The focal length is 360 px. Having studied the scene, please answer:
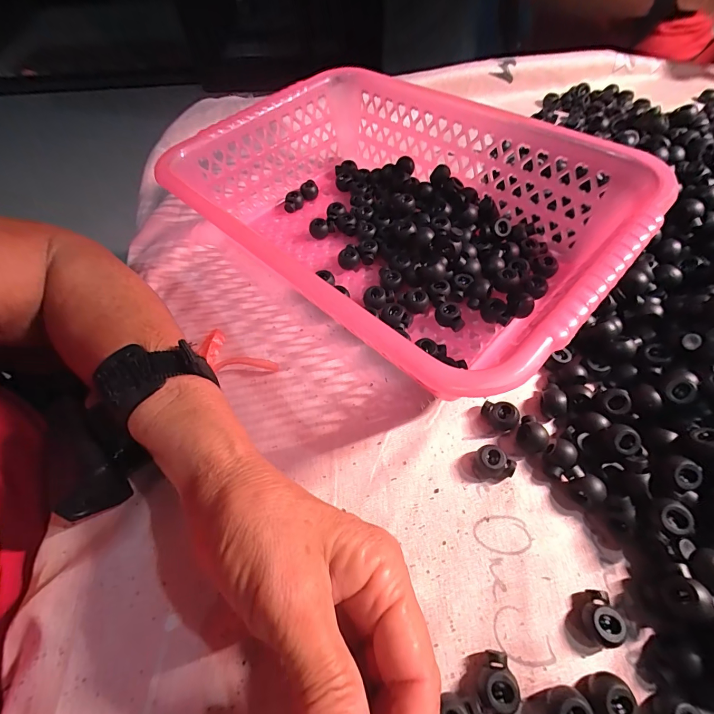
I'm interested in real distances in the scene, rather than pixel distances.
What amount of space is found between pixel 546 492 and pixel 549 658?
0.078 metres

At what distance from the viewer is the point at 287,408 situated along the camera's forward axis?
0.802ft

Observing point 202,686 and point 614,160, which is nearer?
point 202,686

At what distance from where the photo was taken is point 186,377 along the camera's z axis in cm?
19.4

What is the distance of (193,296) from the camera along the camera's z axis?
29.7 cm

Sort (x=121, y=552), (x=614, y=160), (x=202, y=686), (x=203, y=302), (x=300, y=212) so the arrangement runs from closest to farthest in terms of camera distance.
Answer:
(x=202, y=686) → (x=121, y=552) → (x=614, y=160) → (x=203, y=302) → (x=300, y=212)

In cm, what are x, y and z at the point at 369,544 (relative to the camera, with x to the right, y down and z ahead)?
(0.5, 7.9, 15.2)

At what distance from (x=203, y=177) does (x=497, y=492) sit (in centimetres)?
32.3

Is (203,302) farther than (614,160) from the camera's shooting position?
Yes

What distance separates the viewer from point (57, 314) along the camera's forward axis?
22.2cm

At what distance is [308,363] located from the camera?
0.261 m

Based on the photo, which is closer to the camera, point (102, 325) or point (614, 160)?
point (102, 325)

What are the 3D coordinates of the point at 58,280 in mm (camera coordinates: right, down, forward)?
(-186, -48, 224)

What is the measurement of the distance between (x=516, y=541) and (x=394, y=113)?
13.83 inches

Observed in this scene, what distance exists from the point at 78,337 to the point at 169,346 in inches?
2.32

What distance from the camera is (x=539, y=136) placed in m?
0.256

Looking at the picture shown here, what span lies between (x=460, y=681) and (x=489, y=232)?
0.279 meters

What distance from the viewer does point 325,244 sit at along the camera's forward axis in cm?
31.9

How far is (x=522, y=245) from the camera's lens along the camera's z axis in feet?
0.921

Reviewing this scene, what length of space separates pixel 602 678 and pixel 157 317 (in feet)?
0.960

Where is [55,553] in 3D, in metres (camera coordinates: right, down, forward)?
(-0.170, 0.111, 0.202)

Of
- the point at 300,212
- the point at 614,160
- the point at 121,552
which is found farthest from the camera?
the point at 300,212

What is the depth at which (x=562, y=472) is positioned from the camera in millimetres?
206
